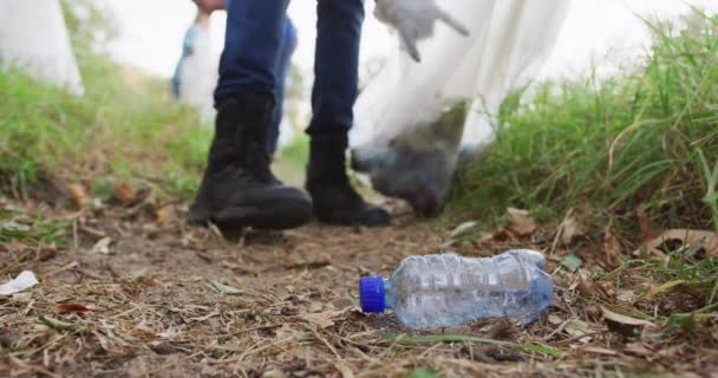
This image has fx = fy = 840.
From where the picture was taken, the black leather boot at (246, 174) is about 4.5 ft away.
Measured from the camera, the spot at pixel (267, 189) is 4.4 ft away.
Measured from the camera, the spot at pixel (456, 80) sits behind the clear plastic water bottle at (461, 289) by 1.6 ft.
